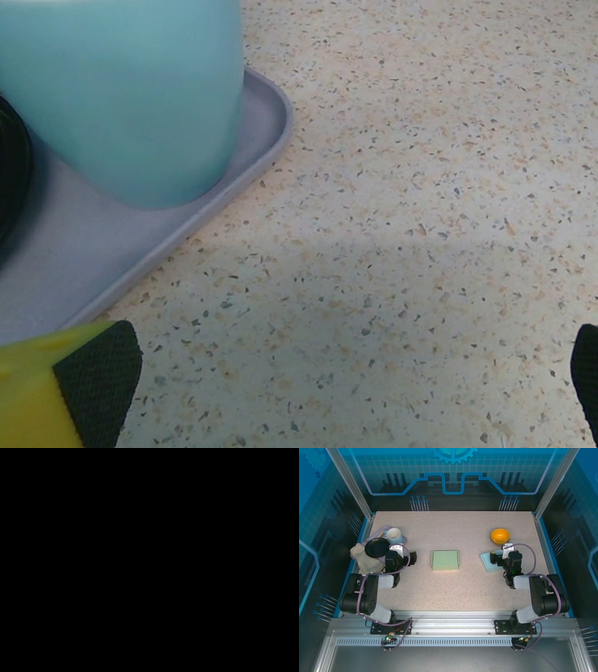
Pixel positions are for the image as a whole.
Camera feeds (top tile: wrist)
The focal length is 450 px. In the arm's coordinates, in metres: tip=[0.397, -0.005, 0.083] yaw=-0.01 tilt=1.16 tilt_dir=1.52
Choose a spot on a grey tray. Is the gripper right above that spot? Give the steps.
Grey tray: at (227, 195)
Where the gripper would land: (332, 424)
Offset right in the image ≈ -0.047 m
Offset up in the image ≈ 0.081 m
Image right, in the arm's axes = (cos(yaw), sin(yaw)) = (cos(-0.01), sin(-0.01)) = (1.000, -0.010)
Image up, in the arm's axes = (-sin(yaw), cos(yaw)) = (0.010, 1.000)
Move = offset right · image right + offset up · image up = -0.047 · (1.000, -0.010) + 0.081 · (0.010, 1.000) = (-0.046, 0.081) m
New position = tip + move = (0.397, -0.005) + (-0.046, 0.081) = (0.351, 0.076) m
Distance to move = √((-0.046)² + 0.081²) = 0.093 m
Lined up (within 0.02 m)? 0.093 ≥ 0.02, so no
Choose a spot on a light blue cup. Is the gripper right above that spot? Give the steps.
Light blue cup: at (117, 43)
Where the gripper would land: (332, 424)
Offset right in the image ≈ -0.065 m
Offset up in the image ≈ 0.069 m
Image right, in the arm's axes = (cos(yaw), sin(yaw)) = (cos(-0.01), sin(-0.01)) = (1.000, -0.010)
Image up, in the arm's axes = (-sin(yaw), cos(yaw)) = (0.010, 1.000)
Move = offset right · image right + offset up · image up = -0.065 · (1.000, -0.010) + 0.069 · (0.010, 1.000) = (-0.064, 0.070) m
New position = tip + move = (0.397, -0.005) + (-0.064, 0.070) = (0.333, 0.065) m
Distance to move = √((-0.064)² + 0.070²) = 0.095 m
Lined up (within 0.02 m)? 0.095 ≥ 0.02, so no
